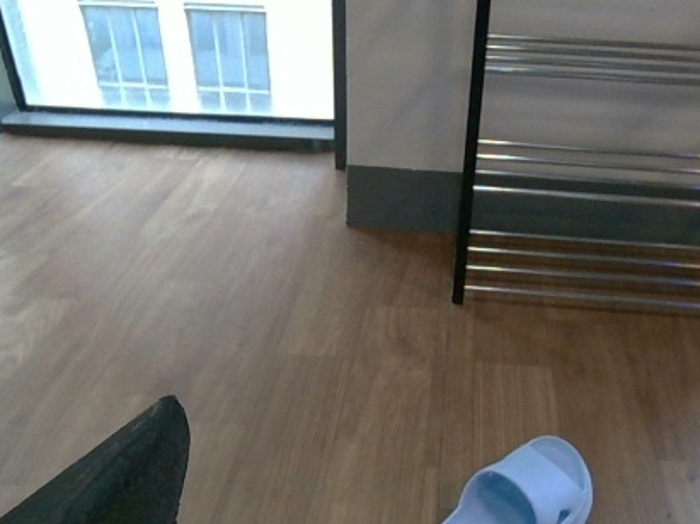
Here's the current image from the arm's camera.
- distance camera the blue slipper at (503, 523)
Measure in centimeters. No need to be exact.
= 64
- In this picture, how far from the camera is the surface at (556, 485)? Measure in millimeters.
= 620
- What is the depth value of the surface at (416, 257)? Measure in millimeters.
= 1093
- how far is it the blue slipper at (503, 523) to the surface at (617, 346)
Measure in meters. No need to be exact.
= 0.36
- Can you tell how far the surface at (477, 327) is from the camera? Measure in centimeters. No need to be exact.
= 93
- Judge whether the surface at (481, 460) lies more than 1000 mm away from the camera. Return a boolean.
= False
